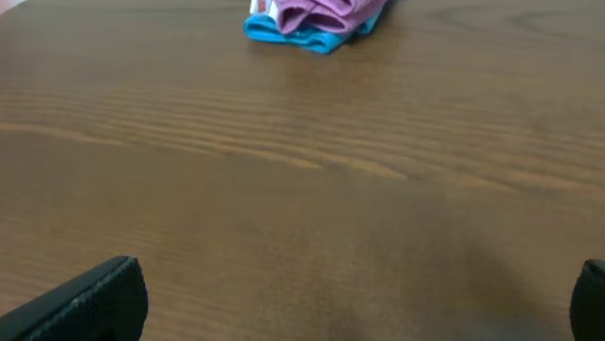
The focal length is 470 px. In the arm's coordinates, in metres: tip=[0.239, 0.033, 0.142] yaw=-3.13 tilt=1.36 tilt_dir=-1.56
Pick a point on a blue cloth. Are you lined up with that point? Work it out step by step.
Blue cloth: pixel (282, 30)
Going straight down, the gripper lands: below the image
Error right in the image: about -0.074 m
Error up in the image: about 0.358 m
Image right, in the arm's axes = (cos(yaw), sin(yaw)) = (cos(-3.13), sin(-3.13)) = (-1.000, -0.012)
Image up, in the arm's axes = (-sin(yaw), cos(yaw)) = (0.012, -1.000)
Move = error right * image right + error up * image up = -0.074 * (-1.000, -0.012) + 0.358 * (0.012, -1.000) = (0.078, -0.357) m
Target = tip + move = (0.239, 0.033) + (0.078, -0.357) = (0.317, -0.324) m
Distance to move = sqrt(0.078^2 + (-0.357)^2) = 0.365 m
Lined up (within 0.02 m)? 0.365 >= 0.02, so no
